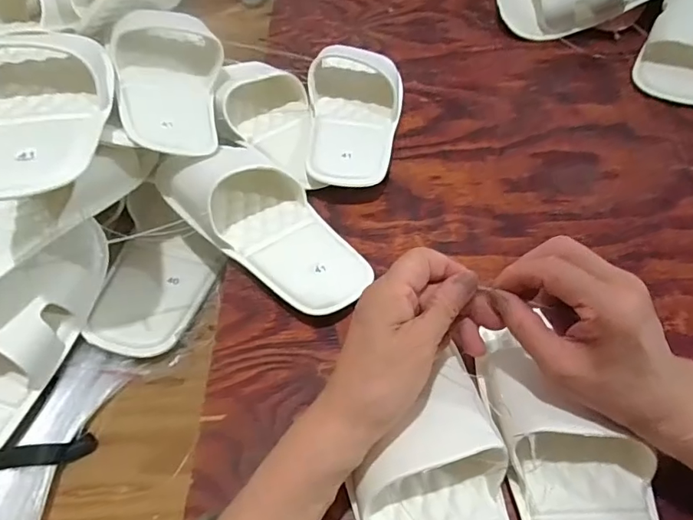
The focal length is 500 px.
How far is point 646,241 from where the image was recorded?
16.64 inches

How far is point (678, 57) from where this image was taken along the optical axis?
1.694 ft

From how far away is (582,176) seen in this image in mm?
467

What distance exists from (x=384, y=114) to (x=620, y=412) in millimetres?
376

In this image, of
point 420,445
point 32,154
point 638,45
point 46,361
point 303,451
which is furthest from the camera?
point 638,45

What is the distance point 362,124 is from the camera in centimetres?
51.3

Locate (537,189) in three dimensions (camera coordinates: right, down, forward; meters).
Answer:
(0.184, -0.068, 0.464)

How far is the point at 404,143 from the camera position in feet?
1.690

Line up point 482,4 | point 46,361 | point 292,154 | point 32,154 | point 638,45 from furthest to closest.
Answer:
1. point 482,4
2. point 638,45
3. point 292,154
4. point 46,361
5. point 32,154

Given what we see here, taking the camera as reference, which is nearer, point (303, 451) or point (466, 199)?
point (303, 451)

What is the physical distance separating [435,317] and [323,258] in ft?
0.501

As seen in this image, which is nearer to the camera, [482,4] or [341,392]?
[341,392]

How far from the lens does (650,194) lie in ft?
1.491

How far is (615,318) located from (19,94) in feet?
1.523

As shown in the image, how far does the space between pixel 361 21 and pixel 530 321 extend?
0.544 m

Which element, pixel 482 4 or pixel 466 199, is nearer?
pixel 466 199

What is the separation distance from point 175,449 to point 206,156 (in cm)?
24.5

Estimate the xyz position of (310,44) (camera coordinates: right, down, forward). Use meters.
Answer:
(-0.046, -0.282, 0.659)

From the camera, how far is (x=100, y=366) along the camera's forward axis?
44.1 cm

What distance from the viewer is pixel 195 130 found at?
17.97 inches

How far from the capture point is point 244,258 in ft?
1.387

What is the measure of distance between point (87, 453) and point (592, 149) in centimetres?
53.3

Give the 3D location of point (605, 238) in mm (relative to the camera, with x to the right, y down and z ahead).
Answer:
(232, -20, 427)
